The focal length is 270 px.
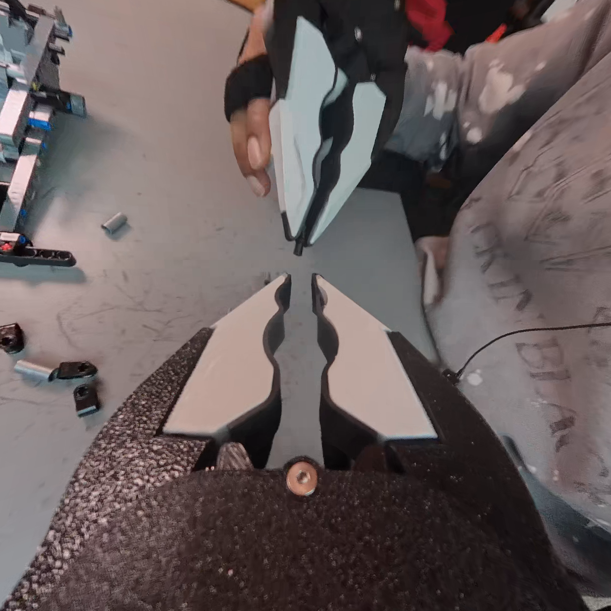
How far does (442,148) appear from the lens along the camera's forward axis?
35.7 cm

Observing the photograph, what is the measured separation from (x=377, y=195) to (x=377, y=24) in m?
0.19

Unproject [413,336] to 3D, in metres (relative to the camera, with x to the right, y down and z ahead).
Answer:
(0.098, 0.028, 0.243)

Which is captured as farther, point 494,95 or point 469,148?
point 469,148

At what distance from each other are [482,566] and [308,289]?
19.4cm

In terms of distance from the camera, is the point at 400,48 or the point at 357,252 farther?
the point at 357,252

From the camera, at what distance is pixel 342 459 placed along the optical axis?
0.17 metres

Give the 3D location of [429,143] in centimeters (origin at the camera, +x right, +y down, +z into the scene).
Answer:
(15.8, -20.6, 34.4)

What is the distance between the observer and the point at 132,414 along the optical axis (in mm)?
67

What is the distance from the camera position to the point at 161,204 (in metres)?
0.21

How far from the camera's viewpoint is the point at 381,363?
8.3 centimetres

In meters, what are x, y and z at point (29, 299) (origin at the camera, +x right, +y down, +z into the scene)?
(-0.159, -0.004, 0.152)

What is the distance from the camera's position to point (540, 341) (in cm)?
20.4

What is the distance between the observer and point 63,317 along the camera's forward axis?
6.07 inches

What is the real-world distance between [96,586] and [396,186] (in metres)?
0.39

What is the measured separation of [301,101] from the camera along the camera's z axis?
0.432ft

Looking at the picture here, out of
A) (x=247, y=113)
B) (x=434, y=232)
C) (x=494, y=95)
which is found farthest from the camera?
(x=434, y=232)

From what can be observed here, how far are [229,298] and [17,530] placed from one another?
0.484 feet

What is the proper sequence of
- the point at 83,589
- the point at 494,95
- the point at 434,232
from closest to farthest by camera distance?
the point at 83,589 < the point at 494,95 < the point at 434,232

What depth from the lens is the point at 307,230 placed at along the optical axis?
14.8 cm

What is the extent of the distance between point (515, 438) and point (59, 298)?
315 mm

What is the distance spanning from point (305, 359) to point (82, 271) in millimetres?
157

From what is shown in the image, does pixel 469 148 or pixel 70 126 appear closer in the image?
pixel 70 126
